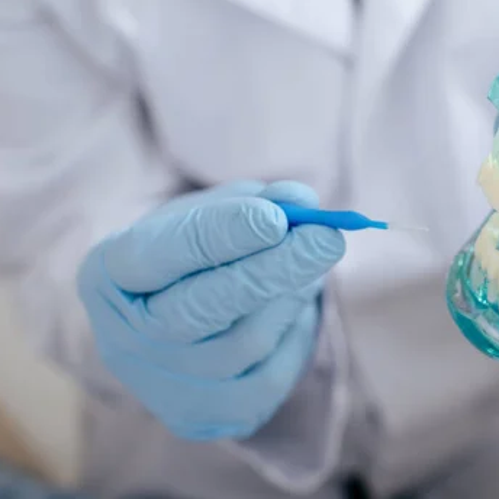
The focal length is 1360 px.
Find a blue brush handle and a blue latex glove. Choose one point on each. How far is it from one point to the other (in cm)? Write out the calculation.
Blue brush handle: at (330, 218), depth ≈ 43.6 cm
Blue latex glove: at (212, 305), depth ≈ 47.0 cm
Difference in the image plane ≈ 5.3 cm
Depth difference = 47.0 − 43.6 = 3.4 cm
Distance = √(difference in the image plane² + depth difference²) = √(5.3² + 3.4²) = 6.3 cm
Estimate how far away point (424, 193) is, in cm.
57.4
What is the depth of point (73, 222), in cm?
60.4
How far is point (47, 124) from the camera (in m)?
0.60
